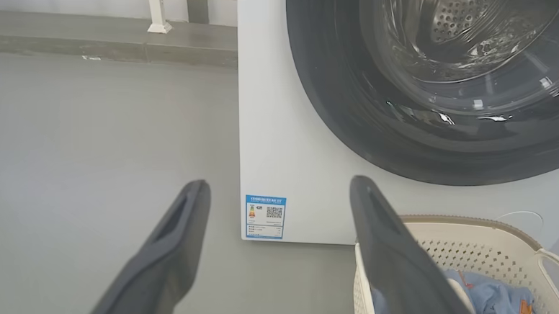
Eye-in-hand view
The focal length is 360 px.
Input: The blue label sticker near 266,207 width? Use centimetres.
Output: 6.5
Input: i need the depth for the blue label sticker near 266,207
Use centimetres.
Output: 58.1
